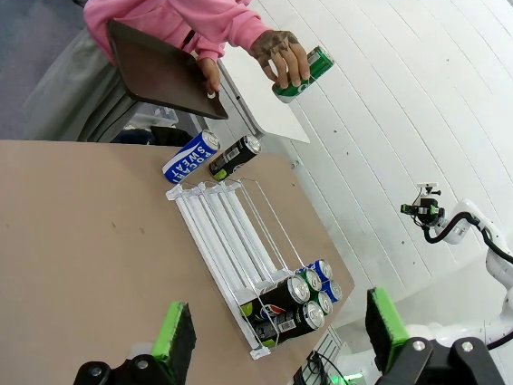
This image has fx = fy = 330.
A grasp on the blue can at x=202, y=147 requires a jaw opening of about 5 cm.
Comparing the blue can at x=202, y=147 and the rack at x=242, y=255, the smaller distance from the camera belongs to the blue can.
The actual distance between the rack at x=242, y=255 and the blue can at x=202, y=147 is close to 26 cm.
